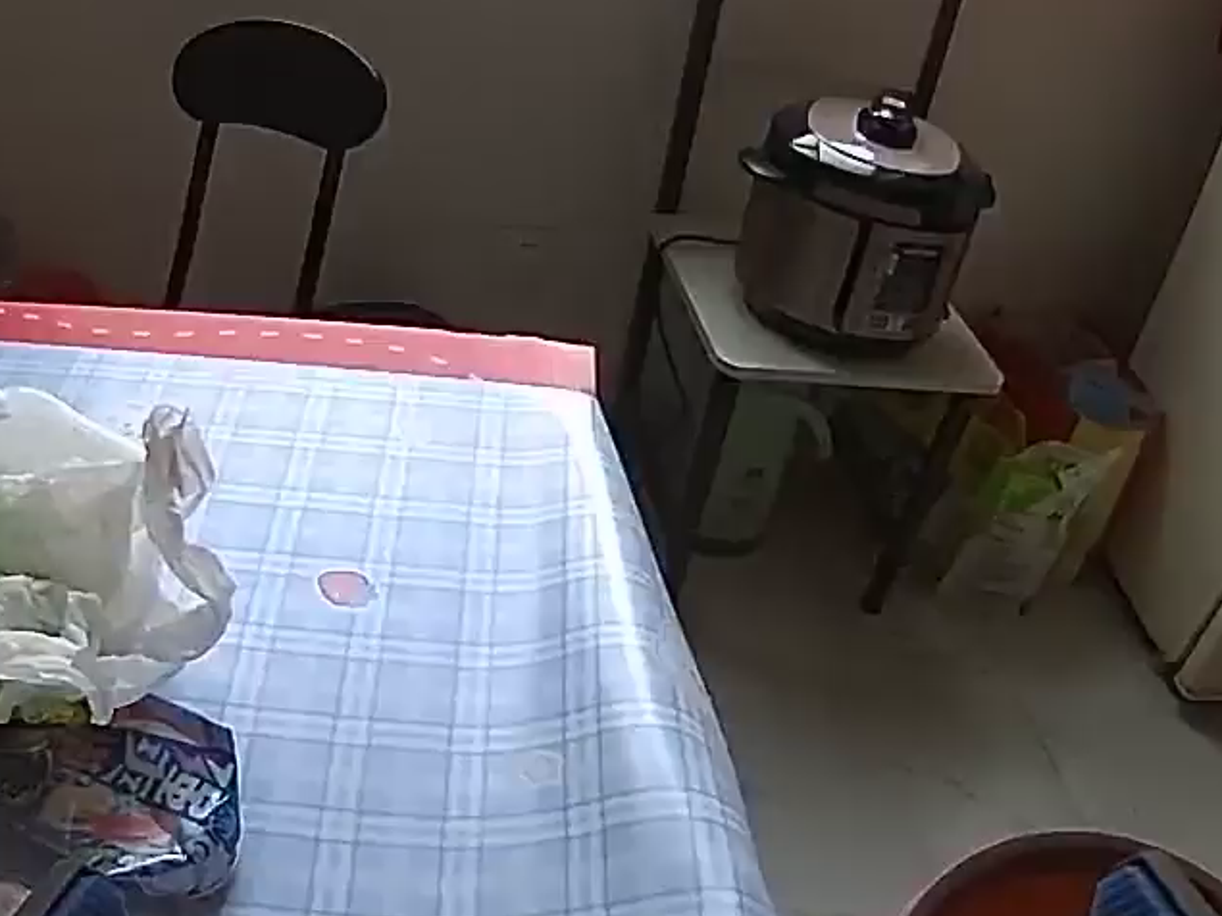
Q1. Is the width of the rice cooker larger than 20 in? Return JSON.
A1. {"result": false}

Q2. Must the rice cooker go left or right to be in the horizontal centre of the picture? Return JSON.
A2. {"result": "left"}

